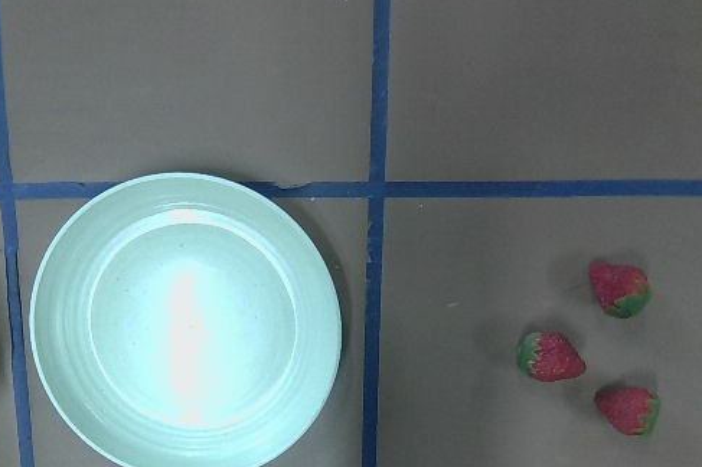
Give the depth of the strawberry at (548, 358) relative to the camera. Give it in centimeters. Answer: ~40.8 cm
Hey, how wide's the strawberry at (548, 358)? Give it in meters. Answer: ~0.036 m
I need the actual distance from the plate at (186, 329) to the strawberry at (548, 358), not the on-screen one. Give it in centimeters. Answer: ~22.6 cm
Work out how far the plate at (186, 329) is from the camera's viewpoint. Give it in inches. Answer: ~17.2 in
